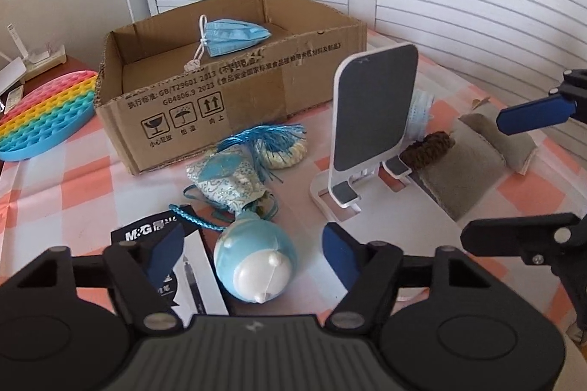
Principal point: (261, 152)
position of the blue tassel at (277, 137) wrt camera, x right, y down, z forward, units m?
(0.021, -0.012, 0.268)
